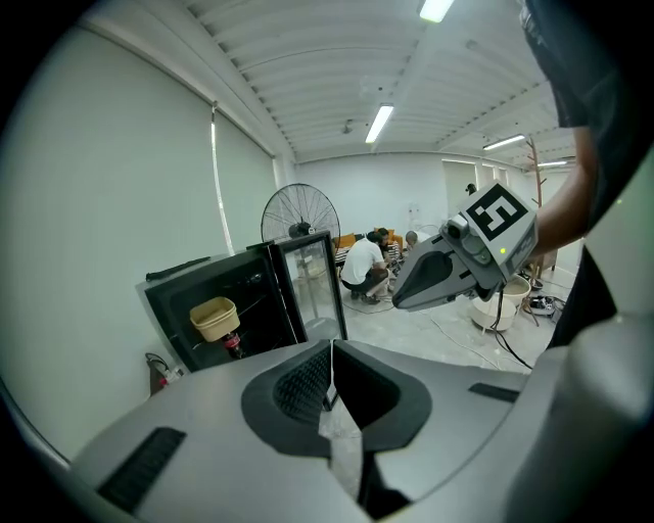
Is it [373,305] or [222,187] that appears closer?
[222,187]

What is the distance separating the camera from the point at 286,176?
9.490 feet

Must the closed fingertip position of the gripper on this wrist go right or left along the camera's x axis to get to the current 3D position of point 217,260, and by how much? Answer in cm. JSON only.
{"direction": "left", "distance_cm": 30.2}

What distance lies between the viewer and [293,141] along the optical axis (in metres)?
2.82

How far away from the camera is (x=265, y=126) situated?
73.72 inches

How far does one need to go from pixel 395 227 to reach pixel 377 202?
0.77m

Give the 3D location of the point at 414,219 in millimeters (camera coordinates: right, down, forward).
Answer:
(2173, -1090, 3556)

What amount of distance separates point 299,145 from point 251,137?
1553 millimetres

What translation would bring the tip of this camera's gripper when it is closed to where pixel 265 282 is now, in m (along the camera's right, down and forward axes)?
(-0.242, 0.023, 0.431)

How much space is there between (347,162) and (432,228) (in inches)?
106.64

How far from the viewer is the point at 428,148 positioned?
3.02 meters

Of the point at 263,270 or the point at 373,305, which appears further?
the point at 373,305

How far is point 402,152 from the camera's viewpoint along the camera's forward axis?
127.44 inches

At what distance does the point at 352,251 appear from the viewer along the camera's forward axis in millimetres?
1956

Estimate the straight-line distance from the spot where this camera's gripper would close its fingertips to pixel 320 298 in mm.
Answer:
684

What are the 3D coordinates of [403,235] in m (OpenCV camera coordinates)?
(1.888, -0.674, 3.672)

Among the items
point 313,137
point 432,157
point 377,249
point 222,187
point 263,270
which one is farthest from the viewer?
point 432,157

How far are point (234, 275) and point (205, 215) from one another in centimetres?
100.7

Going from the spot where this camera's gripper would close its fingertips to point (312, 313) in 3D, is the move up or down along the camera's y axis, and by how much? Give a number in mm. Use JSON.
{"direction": "down", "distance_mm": 184}

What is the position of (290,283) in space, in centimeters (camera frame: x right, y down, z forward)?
(-13.8, 7.9, 54.5)

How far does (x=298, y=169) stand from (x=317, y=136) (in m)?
1.04

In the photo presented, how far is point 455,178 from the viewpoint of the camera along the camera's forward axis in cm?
319.4

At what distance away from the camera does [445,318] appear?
1.38 meters

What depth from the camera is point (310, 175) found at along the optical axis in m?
3.61

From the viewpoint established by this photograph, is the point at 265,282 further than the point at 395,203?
No

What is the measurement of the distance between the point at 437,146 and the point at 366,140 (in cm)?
223.4

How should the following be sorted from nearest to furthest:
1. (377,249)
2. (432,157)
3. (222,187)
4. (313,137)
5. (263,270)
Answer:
(263,270) < (222,187) < (377,249) < (313,137) < (432,157)
